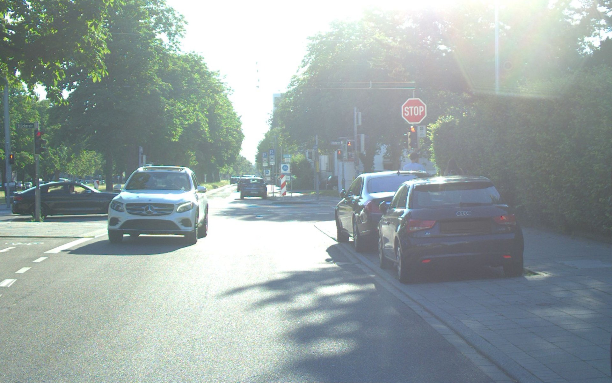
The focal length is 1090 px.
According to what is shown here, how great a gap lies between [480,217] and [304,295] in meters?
2.57

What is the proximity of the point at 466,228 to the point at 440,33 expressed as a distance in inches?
806

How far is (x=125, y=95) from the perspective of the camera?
70012 mm

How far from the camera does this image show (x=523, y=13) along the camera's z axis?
100 feet

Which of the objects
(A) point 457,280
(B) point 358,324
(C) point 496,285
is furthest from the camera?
(A) point 457,280

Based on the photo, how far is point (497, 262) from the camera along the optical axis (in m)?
14.2

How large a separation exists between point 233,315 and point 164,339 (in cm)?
177

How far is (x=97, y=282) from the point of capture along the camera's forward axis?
1527cm

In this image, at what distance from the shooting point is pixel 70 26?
2788cm

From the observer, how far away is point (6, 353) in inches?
368

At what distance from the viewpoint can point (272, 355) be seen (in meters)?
9.22

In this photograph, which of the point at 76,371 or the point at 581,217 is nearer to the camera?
the point at 76,371

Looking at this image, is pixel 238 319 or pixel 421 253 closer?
pixel 238 319

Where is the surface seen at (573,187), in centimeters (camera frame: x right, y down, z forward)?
(528, 0, 2141)

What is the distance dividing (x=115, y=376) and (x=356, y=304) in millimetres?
4879

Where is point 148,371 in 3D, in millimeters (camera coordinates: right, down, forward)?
(-1206, 1421, 8485)

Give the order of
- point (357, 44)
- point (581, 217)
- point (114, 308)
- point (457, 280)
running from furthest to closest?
point (357, 44)
point (581, 217)
point (457, 280)
point (114, 308)

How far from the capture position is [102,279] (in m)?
15.7

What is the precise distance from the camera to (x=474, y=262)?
14.3 meters

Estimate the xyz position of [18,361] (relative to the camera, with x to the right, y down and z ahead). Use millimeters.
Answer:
(-2319, 1403, 8876)

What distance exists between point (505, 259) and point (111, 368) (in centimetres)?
700

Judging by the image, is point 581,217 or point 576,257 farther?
point 581,217

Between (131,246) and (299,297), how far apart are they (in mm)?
9568
